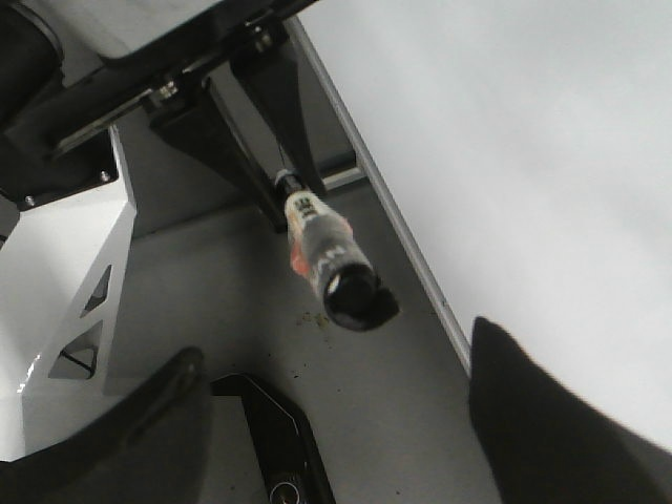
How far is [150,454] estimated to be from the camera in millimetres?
82

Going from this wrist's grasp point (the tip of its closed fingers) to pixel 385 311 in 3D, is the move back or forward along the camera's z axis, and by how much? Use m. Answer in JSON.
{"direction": "forward", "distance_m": 0.048}

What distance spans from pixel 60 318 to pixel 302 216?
15.15 inches

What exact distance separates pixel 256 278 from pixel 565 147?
0.987m

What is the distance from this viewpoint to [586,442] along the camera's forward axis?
7.2 centimetres

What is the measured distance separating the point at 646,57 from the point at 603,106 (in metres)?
0.038

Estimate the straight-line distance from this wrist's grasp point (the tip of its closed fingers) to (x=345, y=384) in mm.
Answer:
1036

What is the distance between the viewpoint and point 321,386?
1.119 meters

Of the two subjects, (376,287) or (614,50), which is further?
(614,50)

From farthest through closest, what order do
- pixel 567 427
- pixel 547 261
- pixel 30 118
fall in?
pixel 547 261, pixel 30 118, pixel 567 427

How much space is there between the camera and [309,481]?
90.1 centimetres

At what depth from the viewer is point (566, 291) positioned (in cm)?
38.2

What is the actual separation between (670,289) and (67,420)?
21.39 inches

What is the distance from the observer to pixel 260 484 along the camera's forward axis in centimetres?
84.7

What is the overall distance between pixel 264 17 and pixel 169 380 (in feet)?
0.482

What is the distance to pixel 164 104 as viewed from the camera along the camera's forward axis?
193 mm

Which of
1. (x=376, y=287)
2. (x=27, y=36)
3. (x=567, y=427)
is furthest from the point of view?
(x=27, y=36)

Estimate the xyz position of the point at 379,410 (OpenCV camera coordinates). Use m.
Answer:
(0.097, 0.351, 1.072)

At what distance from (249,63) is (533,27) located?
291 mm

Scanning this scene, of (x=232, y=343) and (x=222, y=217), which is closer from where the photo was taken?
(x=232, y=343)

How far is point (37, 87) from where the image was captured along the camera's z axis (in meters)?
0.290

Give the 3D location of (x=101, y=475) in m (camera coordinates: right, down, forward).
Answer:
(-0.030, 0.030, 0.067)

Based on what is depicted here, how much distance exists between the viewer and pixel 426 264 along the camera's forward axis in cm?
50.9

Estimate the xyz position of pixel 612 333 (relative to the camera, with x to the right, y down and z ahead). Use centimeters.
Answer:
(19.0, 6.3, 35.3)

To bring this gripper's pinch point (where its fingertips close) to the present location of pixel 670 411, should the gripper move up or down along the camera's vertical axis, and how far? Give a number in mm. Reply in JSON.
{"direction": "down", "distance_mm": 74}

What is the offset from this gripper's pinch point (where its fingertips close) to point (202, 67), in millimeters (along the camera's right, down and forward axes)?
(-51, -95, 73)

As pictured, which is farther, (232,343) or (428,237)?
(232,343)
